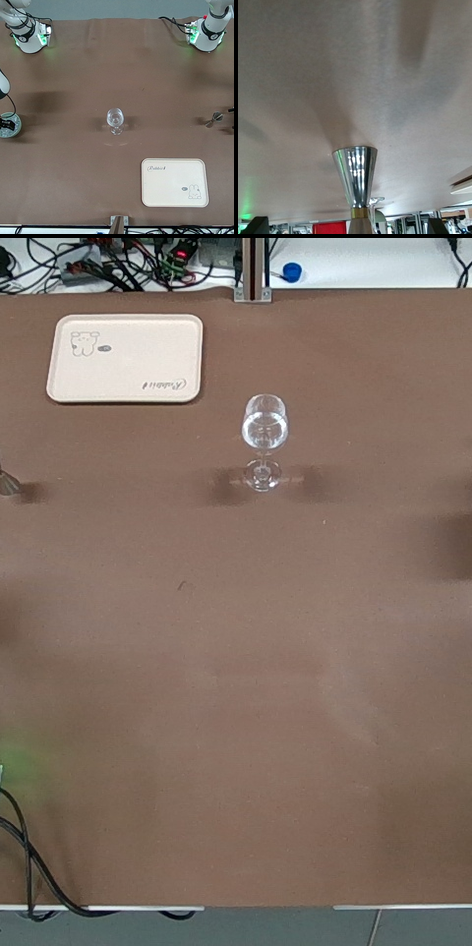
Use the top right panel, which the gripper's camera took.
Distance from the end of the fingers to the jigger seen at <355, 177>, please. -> Approx. 64 mm
